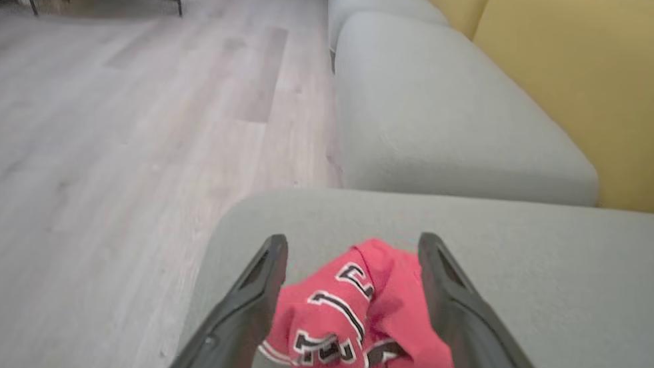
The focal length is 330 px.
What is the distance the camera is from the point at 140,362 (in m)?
0.630

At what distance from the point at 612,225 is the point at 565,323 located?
299mm

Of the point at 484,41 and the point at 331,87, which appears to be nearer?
the point at 484,41

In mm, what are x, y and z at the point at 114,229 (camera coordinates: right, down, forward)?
(-523, 114, 849)

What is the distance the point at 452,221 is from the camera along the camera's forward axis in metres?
0.504

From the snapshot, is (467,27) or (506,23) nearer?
(506,23)

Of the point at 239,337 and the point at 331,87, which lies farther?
the point at 331,87

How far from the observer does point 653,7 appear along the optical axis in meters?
0.747

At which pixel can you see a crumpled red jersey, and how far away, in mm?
[357,331], 232 mm

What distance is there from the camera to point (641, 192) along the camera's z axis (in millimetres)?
674

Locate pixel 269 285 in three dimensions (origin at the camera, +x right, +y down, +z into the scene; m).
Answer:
(-0.018, 0.032, 0.105)

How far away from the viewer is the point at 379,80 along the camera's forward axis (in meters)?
0.913

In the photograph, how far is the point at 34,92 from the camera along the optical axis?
1.254 meters

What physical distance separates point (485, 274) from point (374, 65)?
0.742 metres

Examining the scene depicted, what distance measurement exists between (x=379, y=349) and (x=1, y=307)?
0.812 m

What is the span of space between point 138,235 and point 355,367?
2.562ft

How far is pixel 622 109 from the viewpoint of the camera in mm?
720

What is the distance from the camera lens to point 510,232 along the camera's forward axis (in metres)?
0.502
